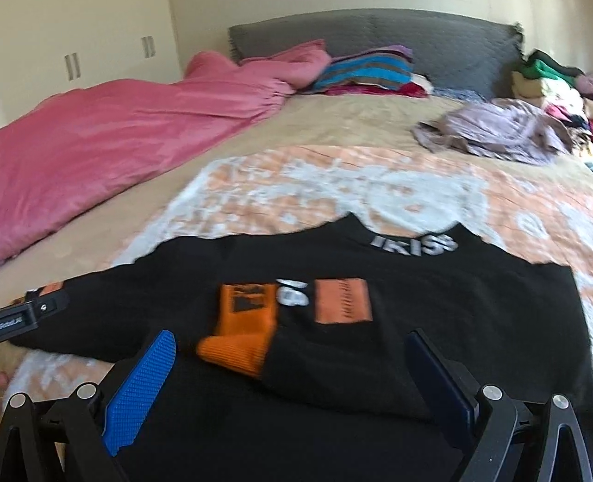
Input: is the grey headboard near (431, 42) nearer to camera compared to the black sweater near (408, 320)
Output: no
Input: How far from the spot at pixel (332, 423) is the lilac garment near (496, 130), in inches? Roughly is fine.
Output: 30 inches
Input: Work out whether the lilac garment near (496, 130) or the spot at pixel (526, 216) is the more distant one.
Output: the lilac garment near (496, 130)
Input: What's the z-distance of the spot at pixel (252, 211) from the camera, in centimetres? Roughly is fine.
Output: 39 centimetres
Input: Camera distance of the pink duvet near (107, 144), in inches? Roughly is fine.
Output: 21 inches
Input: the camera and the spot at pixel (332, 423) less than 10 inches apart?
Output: yes
